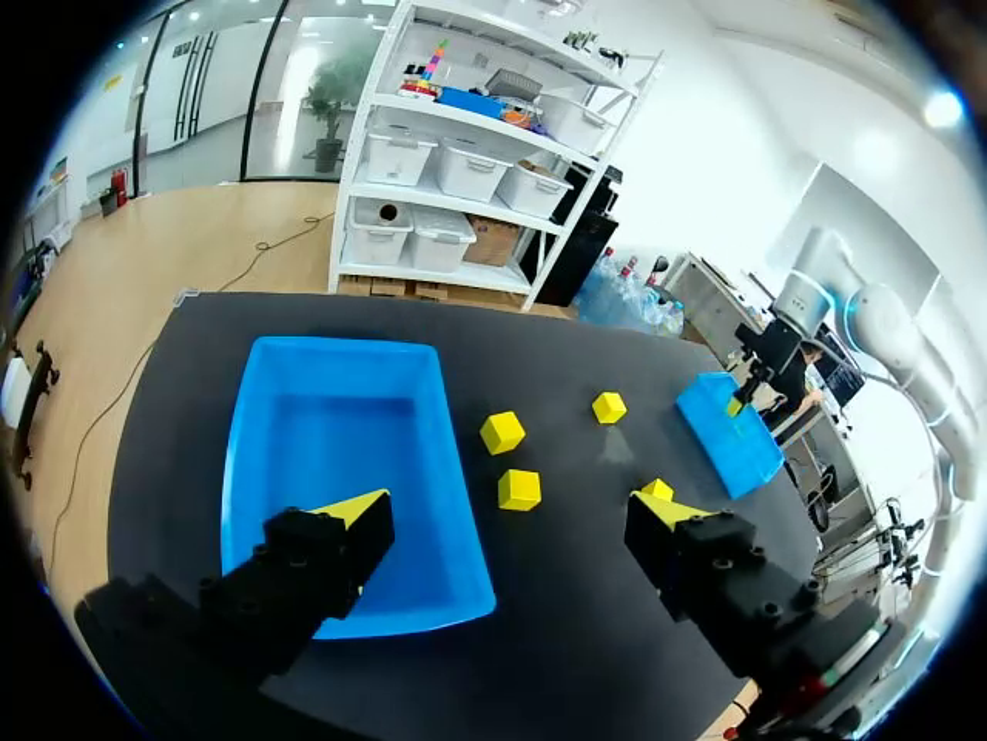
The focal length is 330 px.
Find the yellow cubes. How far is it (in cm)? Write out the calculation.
Location: (520, 488)
Endpoints: (498, 490), (540, 490)
Apparent span = 540 - 498 = 42 px
True span ~ 3.8 cm
Distance from the camera = focal length * true span / apparent span = 330 * 3.8 / 42 = 29.9 cm
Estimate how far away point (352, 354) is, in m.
0.26
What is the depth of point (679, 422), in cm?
51.0
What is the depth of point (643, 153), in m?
1.76
